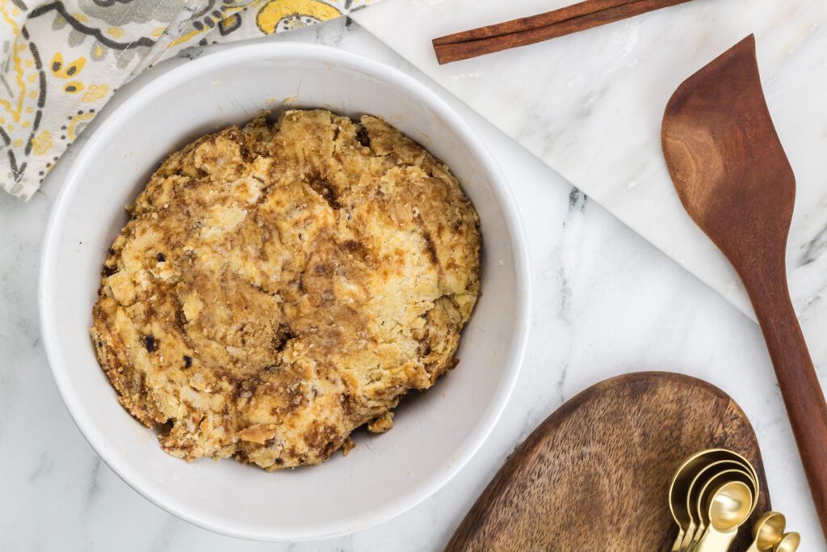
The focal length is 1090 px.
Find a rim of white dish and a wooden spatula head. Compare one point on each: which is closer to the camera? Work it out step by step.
Rim of white dish: pixel (75, 183), depth: about 45.6 cm
Wooden spatula head: pixel (730, 158), depth: about 56.6 cm
Comparison: 45.6 < 56.6
Closer: rim of white dish
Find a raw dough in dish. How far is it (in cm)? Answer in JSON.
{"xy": [287, 288], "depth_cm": 47.7}
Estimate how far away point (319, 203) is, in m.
0.476
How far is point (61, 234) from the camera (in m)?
0.456
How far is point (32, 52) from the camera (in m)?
0.525
